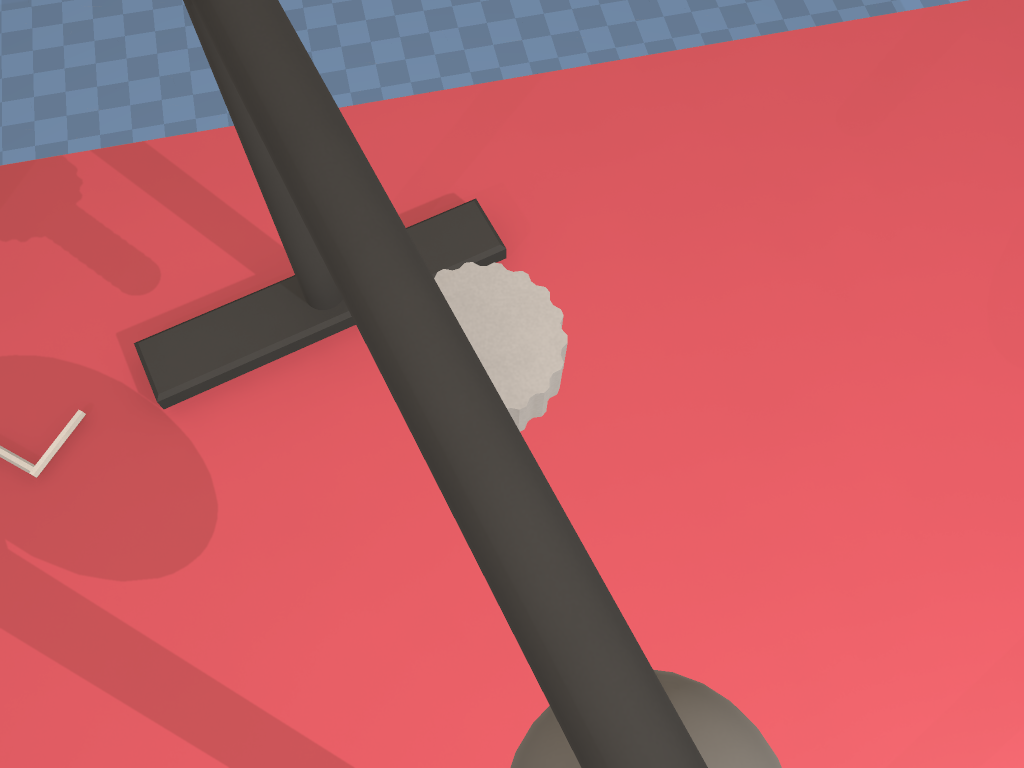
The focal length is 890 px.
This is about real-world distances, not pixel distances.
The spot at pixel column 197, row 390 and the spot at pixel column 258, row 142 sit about 13.1 centimeters from each other.
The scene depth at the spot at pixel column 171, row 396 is 36.2 centimeters.
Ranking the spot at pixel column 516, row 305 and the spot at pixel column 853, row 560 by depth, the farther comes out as the spot at pixel column 853, row 560.
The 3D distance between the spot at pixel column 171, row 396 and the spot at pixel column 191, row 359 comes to 1.7 centimeters.
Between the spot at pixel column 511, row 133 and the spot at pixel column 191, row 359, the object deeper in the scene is the spot at pixel column 511, row 133.
